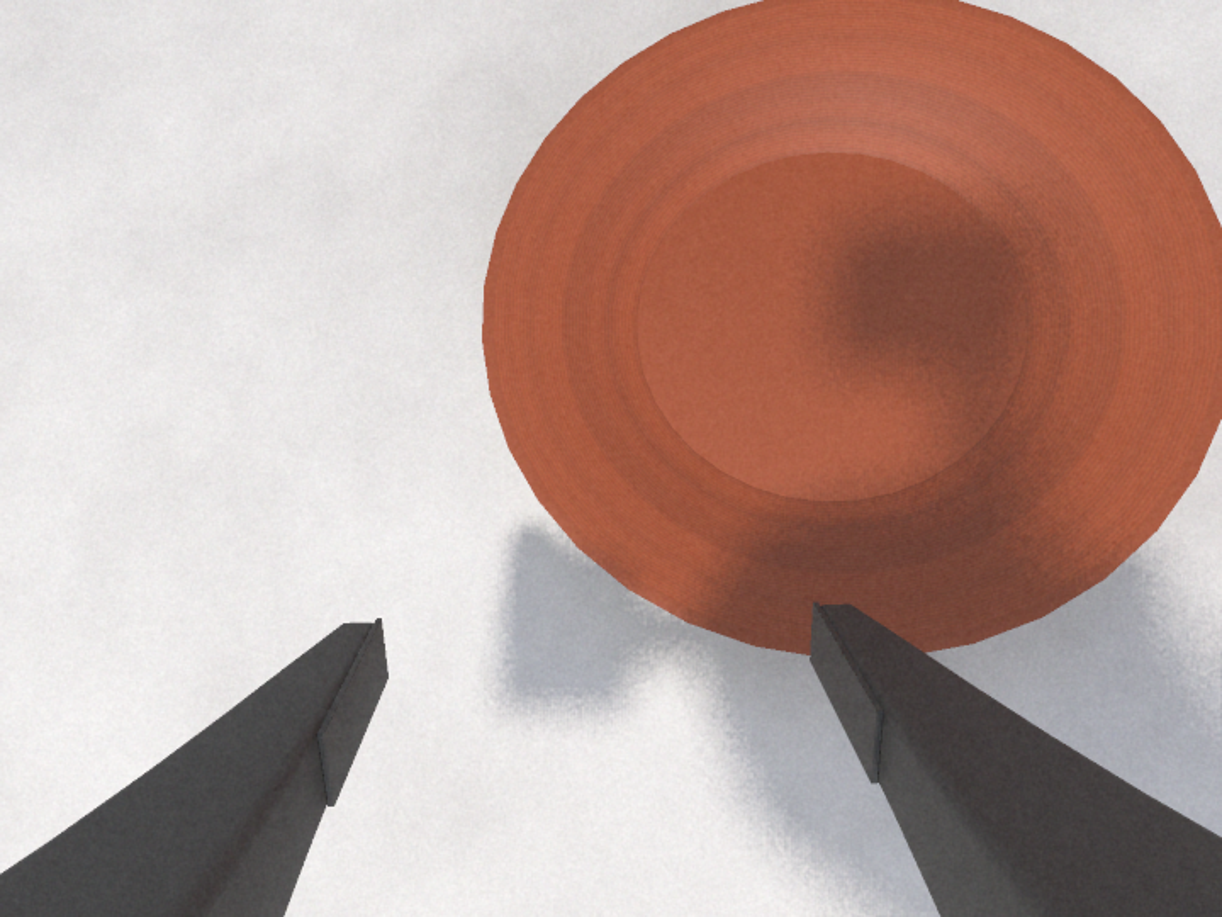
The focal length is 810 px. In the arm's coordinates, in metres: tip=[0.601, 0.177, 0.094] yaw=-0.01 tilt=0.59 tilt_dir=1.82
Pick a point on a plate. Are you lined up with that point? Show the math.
Plate: pixel (857, 321)
Spot straight below the gripper: (642, 652)
Offset right in the picture ≈ 0.059 m
Offset up in the picture ≈ 0.079 m
Picture right, in the arm's axes = (cos(yaw), sin(yaw)) = (cos(-0.01), sin(-0.01)) = (1.000, -0.010)
Picture up, in the arm's axes = (-sin(yaw), cos(yaw)) = (0.010, 1.000)
Move = offset right × picture right + offset up × picture up = 0.059 × (1.000, -0.010) + 0.079 × (0.010, 1.000) = (0.060, 0.078) m
Target = tip + move = (0.601, 0.177) + (0.060, 0.078) = (0.661, 0.255) m
Length of the move = √(0.060² + 0.078²) = 0.098 m
Lined up (within 0.02 m)? 0.098 ≥ 0.02, so no
